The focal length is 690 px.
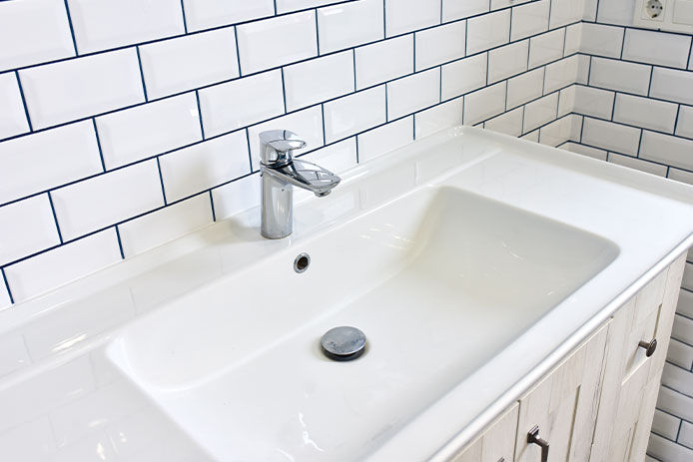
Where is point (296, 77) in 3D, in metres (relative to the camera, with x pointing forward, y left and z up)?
(1.04, 0.08, 0.23)

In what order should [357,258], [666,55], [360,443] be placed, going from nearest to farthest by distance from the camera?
[360,443]
[357,258]
[666,55]

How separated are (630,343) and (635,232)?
0.17 meters

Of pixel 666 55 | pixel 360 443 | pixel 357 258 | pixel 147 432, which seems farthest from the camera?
pixel 666 55

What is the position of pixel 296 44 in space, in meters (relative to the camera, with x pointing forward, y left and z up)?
(1.02, 0.07, 0.28)

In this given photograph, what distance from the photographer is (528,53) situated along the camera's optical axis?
144 centimetres

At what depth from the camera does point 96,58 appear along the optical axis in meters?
0.82

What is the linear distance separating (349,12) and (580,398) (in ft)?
2.19

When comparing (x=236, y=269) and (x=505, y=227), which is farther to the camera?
(x=505, y=227)

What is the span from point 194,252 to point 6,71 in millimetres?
336

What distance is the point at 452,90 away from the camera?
52.0 inches

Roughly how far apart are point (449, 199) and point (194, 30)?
51 cm

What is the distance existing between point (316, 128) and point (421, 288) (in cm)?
31

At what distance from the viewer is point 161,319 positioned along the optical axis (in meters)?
0.85

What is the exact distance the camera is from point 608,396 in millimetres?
1050

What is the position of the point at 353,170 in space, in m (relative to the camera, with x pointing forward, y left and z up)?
(1.19, -0.01, 0.11)

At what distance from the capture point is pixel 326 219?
3.49 feet

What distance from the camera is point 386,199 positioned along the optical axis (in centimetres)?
112

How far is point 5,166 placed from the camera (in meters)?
0.78

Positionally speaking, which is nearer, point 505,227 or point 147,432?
point 147,432

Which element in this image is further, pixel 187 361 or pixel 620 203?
pixel 620 203

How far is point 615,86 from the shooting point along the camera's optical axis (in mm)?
1499

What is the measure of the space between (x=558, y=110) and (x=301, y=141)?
850 millimetres
